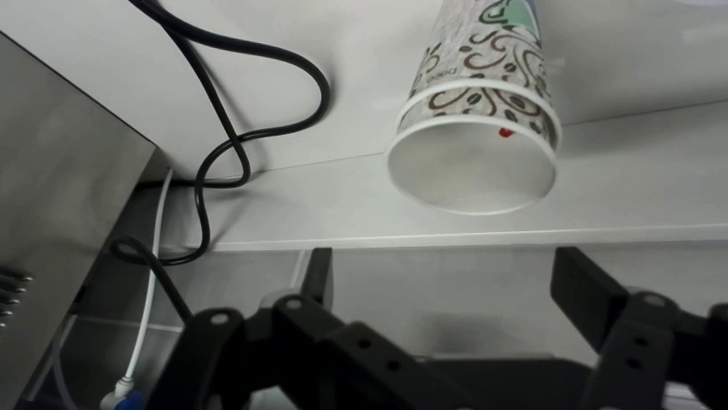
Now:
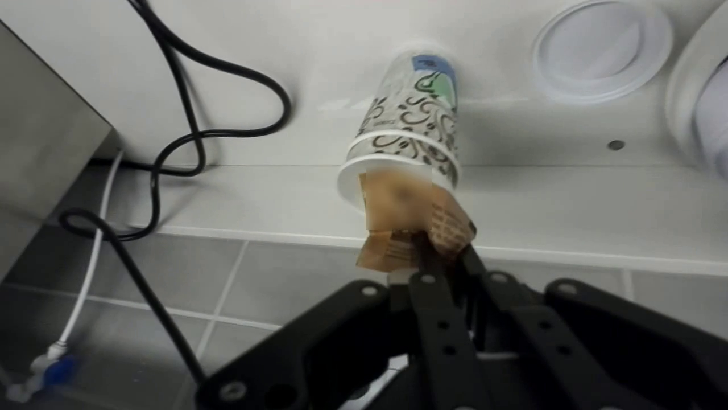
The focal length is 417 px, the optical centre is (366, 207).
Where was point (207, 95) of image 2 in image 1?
[239, 92]
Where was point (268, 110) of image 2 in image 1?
[306, 97]
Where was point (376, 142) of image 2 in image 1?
[434, 102]
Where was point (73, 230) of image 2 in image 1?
[126, 258]
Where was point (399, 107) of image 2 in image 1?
[461, 50]
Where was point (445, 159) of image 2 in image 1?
[536, 112]
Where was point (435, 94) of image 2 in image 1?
[510, 25]
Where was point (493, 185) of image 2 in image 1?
[598, 147]
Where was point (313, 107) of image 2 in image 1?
[355, 85]
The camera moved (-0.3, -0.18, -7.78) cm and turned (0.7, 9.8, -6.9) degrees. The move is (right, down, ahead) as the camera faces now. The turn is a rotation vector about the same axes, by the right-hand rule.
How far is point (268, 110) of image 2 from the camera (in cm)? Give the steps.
In image 1: (306, 97)
Lens distortion: small
Without the rotation = (306, 97) rotated by (-0.7, -9.8, 6.9) degrees = (245, 87)
Shift in x = 245 − 268 = -23 px
Pixels from centre = 245 − 366 = -121 px
Depth = (focal length × move right − pixels from centre × move ahead) ÷ shift = (417 × (-0.3) − (-121) × (-7.78)) ÷ (-23) = (-125.1 − 941.38) ÷ (-23) = -1066.48 ÷ (-23) = 46.4 cm
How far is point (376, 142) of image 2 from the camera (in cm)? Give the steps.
In image 1: (434, 102)
Lens distortion: small
Without the rotation = (434, 102) rotated by (-0.7, -9.8, 6.9) degrees = (374, 113)
Shift in y = 113 − 142 = -29 px
Pixels from centre = 113 − 207 = -94 px
Depth = (focal length × move down − pixels from centre × move ahead) ÷ shift = (417 × (-0.18) − (-94) × (-7.78)) ÷ (-29) = (-75.06 − 731.32) ÷ (-29) = -806.38 ÷ (-29) = 27.8 cm
